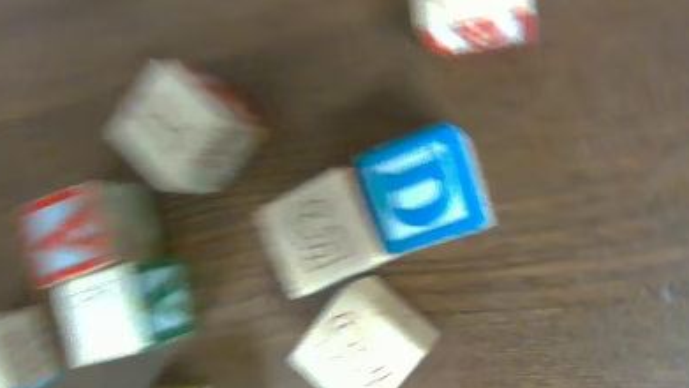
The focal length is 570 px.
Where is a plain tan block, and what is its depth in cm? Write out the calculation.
Position in the image: (314, 223)
Edges: (268, 255), (365, 213)
Apparent span = sqrt((365 - 268)**2 + (255 - 213)**2) = 106 px
Actual span ~ 3.3 cm
Depth = focal length * actual span / apparent span = 570 * 3.3 / 106 = 17.7 cm
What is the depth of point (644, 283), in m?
0.17
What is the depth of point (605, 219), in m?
0.17
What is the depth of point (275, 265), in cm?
20.9
